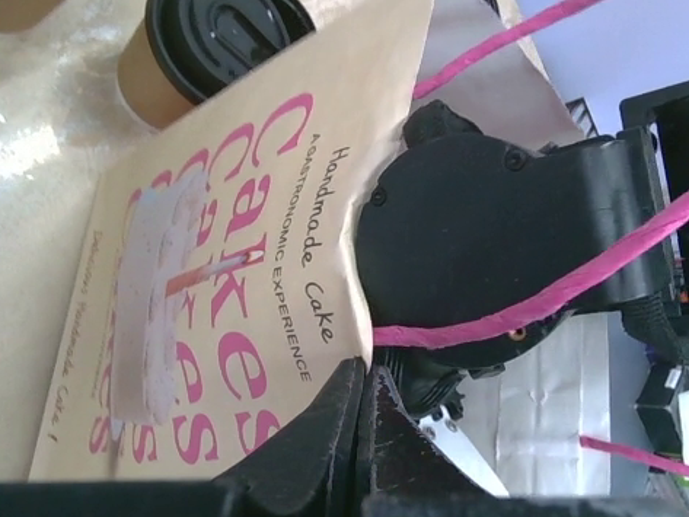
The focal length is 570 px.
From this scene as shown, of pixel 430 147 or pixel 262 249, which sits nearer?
pixel 430 147

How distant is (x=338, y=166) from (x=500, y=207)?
1.89 inches

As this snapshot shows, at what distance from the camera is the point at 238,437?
0.526 ft

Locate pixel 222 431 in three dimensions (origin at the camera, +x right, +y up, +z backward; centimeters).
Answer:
(-3.5, -5.0, -16.6)

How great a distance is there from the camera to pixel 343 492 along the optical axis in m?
0.075

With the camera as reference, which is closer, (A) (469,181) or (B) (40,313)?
(A) (469,181)

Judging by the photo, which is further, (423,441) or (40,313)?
(40,313)

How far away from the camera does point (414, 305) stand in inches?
5.32

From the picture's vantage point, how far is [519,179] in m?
0.121

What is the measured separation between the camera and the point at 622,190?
0.114 meters

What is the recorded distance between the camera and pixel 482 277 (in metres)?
0.126

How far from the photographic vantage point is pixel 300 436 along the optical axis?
0.306 feet

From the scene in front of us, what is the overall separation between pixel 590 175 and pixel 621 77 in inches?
31.57

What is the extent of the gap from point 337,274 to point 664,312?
0.101 metres

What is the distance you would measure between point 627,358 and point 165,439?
0.818 meters

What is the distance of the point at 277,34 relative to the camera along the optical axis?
1.168 ft

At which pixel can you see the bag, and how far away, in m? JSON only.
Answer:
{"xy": [233, 267], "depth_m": 0.175}

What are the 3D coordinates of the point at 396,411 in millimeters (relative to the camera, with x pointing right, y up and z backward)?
(10, -28, -104)
